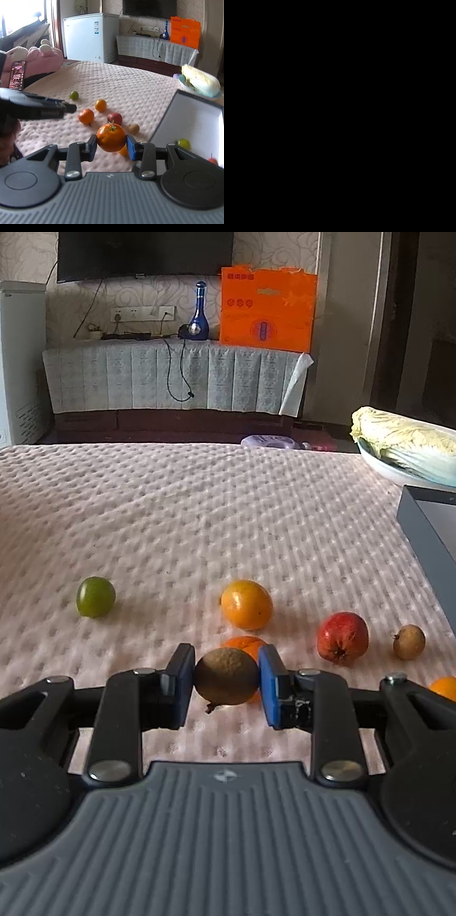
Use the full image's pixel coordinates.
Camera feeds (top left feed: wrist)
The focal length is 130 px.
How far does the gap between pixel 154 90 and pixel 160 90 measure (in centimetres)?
2.4

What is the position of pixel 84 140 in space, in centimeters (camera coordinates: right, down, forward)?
(-5.9, 6.4, 27.2)

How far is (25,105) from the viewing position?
0.126 metres

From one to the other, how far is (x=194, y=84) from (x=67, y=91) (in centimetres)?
49.7

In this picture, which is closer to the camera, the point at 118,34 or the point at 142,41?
the point at 142,41

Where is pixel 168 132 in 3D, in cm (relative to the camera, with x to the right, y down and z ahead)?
(13.2, 5.0, 28.1)

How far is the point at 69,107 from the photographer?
0.223 metres

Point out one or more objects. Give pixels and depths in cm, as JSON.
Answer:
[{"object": "stemmed tangerine", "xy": [111, 137], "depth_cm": 13.5}]

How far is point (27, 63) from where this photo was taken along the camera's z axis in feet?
1.561

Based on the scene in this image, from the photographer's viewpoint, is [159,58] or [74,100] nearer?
[74,100]

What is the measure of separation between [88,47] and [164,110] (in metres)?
1.893

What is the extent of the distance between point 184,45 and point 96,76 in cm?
150.2

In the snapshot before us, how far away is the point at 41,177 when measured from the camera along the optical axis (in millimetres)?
50

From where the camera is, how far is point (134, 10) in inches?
63.93

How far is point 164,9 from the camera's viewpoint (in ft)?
4.539

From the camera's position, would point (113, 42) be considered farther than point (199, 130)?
Yes

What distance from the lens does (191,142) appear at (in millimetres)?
251

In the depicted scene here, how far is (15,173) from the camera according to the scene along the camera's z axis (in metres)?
0.047
